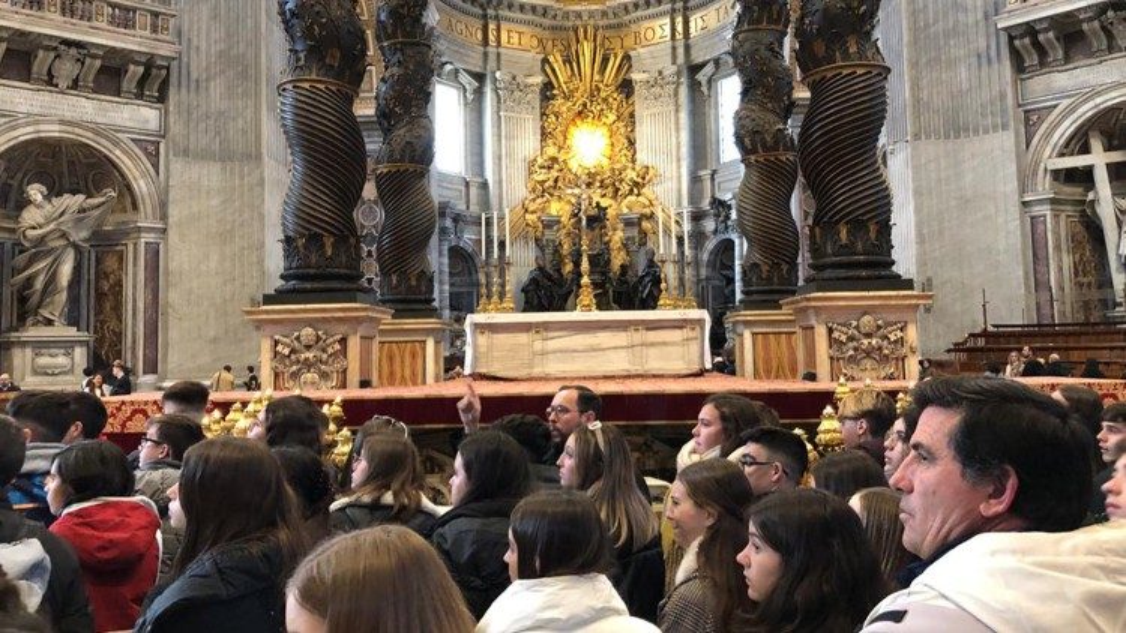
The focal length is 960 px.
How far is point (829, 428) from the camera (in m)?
4.566
